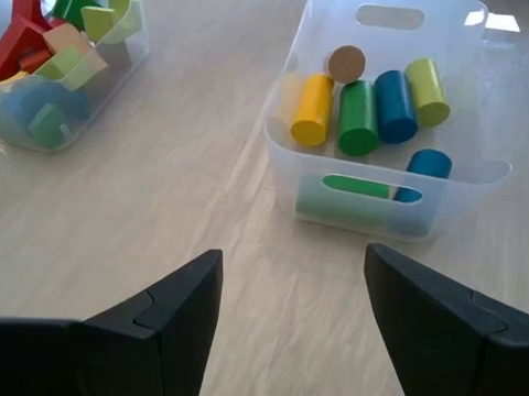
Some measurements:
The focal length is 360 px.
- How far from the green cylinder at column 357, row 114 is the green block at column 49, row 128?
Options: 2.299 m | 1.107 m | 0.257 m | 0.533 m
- 0.257 m
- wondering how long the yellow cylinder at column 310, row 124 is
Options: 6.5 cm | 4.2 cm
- 6.5 cm
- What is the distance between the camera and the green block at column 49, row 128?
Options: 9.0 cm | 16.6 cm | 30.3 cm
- 30.3 cm
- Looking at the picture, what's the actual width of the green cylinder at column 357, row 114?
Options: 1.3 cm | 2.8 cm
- 2.8 cm
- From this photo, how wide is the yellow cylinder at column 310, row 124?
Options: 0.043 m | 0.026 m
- 0.026 m
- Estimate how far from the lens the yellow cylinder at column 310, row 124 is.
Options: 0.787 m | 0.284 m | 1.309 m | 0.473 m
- 0.284 m
